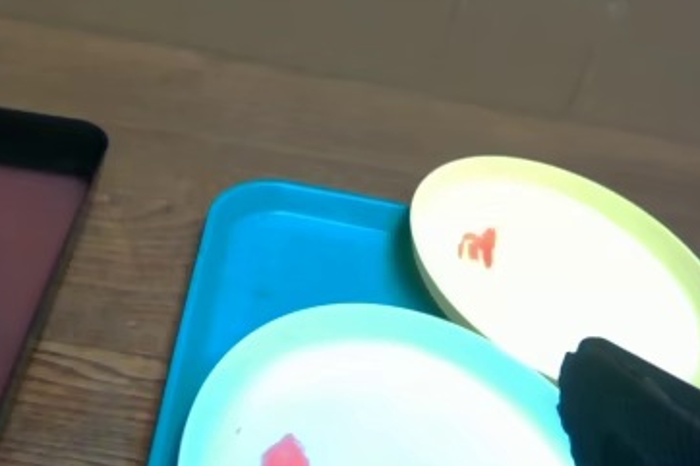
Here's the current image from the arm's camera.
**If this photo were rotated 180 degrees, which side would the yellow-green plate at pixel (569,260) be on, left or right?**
Left

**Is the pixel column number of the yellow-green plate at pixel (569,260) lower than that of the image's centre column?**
No

